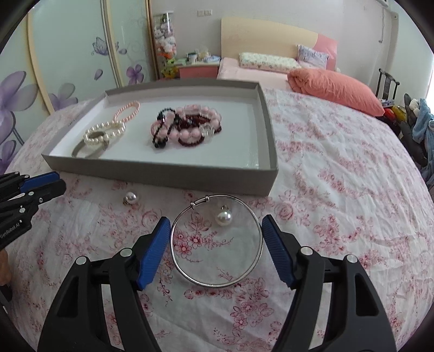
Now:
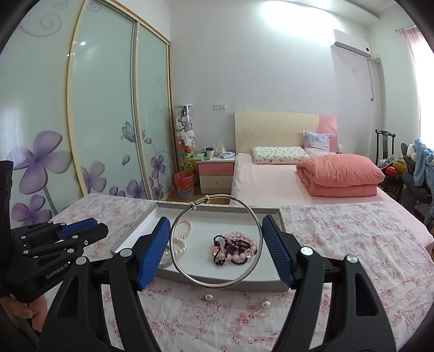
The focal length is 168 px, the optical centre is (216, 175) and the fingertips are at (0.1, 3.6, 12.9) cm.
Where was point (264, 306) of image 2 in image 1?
[220, 222]
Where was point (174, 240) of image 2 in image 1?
[113, 124]
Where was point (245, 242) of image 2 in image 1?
[204, 117]
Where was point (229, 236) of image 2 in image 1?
[183, 110]
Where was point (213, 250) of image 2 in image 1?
[154, 127]
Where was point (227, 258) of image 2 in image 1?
[171, 136]
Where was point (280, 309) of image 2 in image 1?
[252, 234]
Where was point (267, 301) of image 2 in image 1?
[227, 211]
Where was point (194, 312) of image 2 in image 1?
[111, 225]
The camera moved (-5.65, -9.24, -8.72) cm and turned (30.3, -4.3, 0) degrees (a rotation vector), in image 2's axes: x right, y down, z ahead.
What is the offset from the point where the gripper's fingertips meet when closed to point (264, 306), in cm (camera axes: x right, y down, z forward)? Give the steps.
Same point in image 1: (220, 222)
Lens distortion: too large to triangulate
Estimated depth: about 17.9 cm
Right of the camera: about 6.8 cm
Down from the camera: about 18.8 cm
Offset = (right, down, depth) - fingertips = (6.8, 18.8, 17.9) - (0.1, 3.6, 12.9) = (6.7, 15.2, 5.0) cm
Would the fingertips close on that exact spot? no
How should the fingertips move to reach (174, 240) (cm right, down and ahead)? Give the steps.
Same point in image 1: (113, 124)
Lens distortion: too large to triangulate
Estimated depth: about 33.1 cm
Right of the camera: about -8.9 cm
Down from the camera: about 13.7 cm
Offset = (right, down, depth) - fingertips = (-8.9, 13.7, 33.1) - (0.1, 3.6, 12.9) = (-9.0, 10.1, 20.2) cm
Would the fingertips close on that exact spot? no
